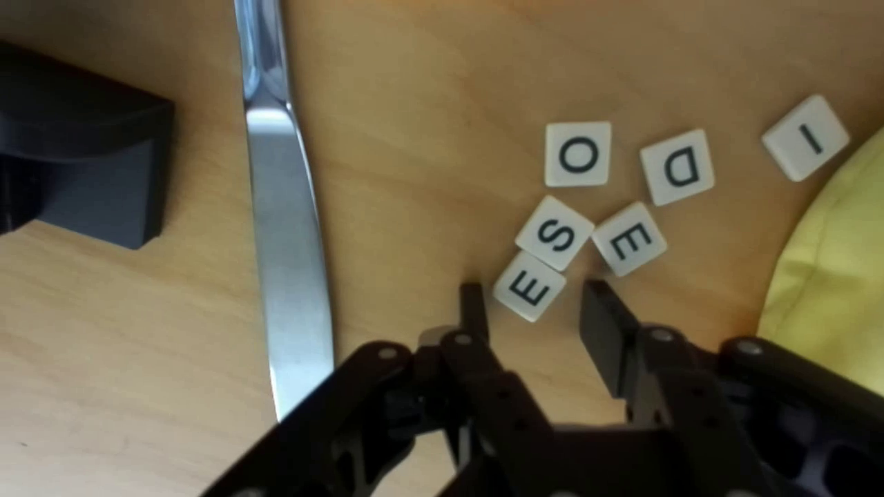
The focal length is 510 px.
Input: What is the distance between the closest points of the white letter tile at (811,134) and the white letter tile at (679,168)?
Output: 16 mm
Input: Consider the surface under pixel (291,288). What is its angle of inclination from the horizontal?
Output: 1 deg
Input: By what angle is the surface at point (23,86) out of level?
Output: 86 deg
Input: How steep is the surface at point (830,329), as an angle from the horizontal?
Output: 69 deg
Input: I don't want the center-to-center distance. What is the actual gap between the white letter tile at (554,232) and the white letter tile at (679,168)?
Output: 19 mm
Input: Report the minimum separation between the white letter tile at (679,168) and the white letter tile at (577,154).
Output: 10 mm
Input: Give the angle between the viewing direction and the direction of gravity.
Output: 19 deg
